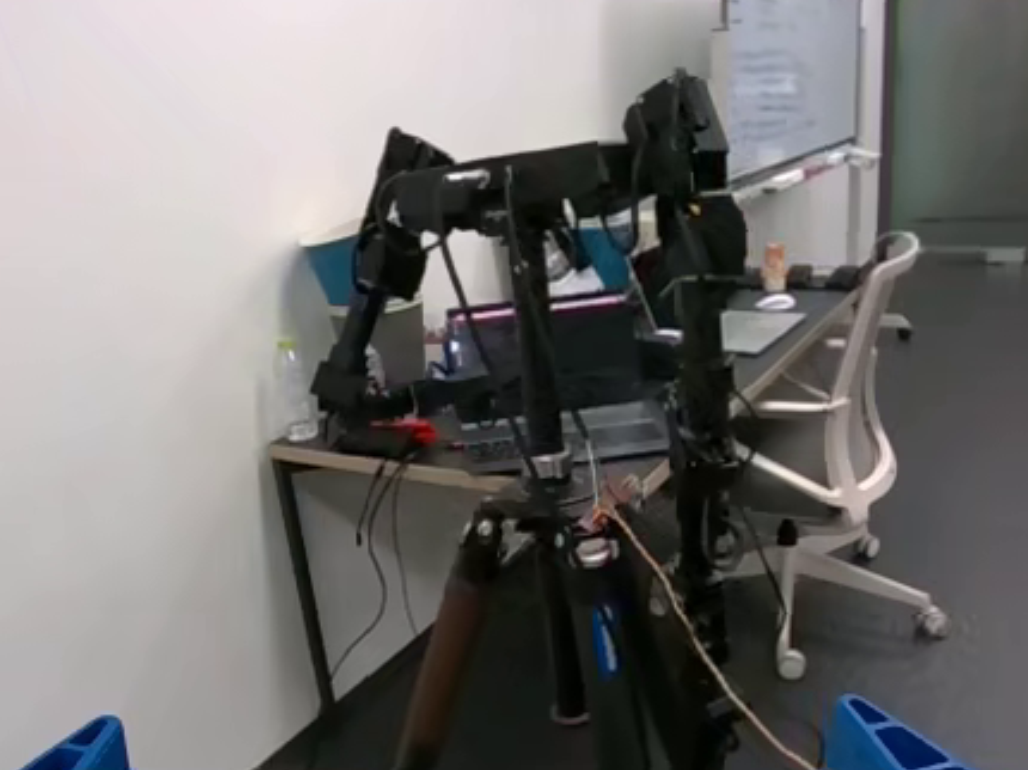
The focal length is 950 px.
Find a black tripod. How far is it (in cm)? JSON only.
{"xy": [601, 622], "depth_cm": 77.8}
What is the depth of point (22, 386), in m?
1.435
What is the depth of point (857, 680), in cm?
210.9
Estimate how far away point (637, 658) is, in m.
0.832
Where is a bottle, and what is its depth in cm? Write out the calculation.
Location: (292, 379)
Endpoints: (291, 339), (299, 440)
Apparent size = sqrt((299 - 291)^2 + (440 - 339)^2) = 101 px
True size ≈ 20.3 cm
Distance from the camera = focal length * true size / apparent size = 950 * 20.3 / 101 = 190.9 cm
